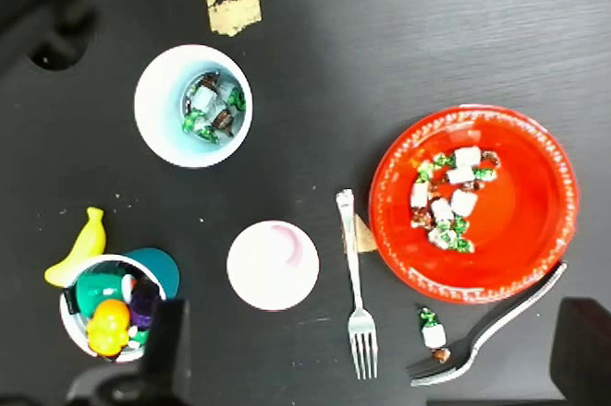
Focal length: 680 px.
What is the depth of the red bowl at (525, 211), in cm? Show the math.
True size ~ 17.6 cm
Edge pixels: (375, 237), (572, 171)
Size in pixels = sqrt((572 - 375)**2 + (237 - 171)**2) = 208 px
Depth = focal length * true size / size in pixels = 680 * 17.6 / 208 = 57.5 cm
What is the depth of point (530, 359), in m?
0.677
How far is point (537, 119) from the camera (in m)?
0.625
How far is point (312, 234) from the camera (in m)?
0.676
